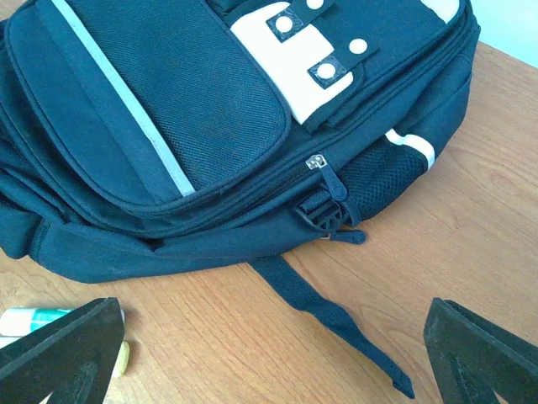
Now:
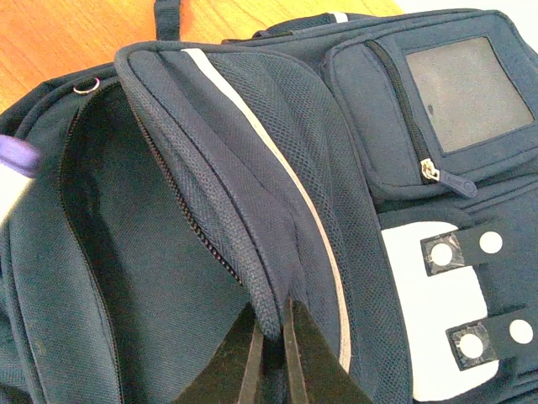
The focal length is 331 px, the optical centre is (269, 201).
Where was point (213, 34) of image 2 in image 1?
hidden
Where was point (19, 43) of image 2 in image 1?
hidden
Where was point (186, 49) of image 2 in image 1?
out of view
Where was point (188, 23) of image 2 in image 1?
hidden
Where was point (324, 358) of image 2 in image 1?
on the gripper
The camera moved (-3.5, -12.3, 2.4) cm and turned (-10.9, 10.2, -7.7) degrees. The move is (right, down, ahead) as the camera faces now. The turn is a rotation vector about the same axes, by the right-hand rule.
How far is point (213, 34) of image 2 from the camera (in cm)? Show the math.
Same point in image 1: hidden, so can't triangulate
Depth ≈ 33.4 cm
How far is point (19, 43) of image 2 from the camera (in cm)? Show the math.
Same point in image 1: hidden, so can't triangulate
Depth ≈ 28.4 cm
